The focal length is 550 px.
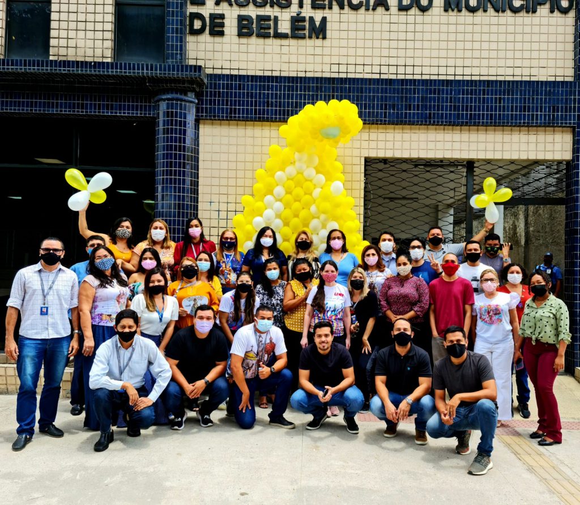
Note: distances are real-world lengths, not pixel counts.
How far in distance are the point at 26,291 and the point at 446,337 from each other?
3.73 metres

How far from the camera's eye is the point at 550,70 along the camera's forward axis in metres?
7.75

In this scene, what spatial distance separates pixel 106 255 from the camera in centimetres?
516

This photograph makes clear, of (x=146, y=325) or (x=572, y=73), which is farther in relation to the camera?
(x=572, y=73)

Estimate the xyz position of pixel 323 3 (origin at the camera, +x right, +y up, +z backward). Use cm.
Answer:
(47, 348, -768)

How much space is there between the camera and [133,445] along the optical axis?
4.77 m

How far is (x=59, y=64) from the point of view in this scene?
23.9 ft

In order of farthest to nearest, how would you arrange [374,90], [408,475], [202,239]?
[374,90] → [202,239] → [408,475]

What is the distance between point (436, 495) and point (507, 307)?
2.28 m

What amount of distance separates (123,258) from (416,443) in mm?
3546

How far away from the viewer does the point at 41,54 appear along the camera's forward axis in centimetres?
768

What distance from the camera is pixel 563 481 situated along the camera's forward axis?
13.8 ft

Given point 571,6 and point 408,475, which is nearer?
point 408,475

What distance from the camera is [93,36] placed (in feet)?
24.8

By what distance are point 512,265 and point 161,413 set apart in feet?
12.9

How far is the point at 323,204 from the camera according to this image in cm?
637

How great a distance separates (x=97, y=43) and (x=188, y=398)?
5.07 metres

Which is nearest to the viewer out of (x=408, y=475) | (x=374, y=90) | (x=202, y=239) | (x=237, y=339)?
(x=408, y=475)

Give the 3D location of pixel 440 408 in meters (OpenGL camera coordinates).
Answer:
(1.29, -1.33, -4.69)

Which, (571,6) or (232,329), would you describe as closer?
(232,329)

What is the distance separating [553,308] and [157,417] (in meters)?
3.89

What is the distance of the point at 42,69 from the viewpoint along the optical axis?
7262mm

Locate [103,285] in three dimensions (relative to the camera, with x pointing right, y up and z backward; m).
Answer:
(-1.75, -0.31, -5.17)
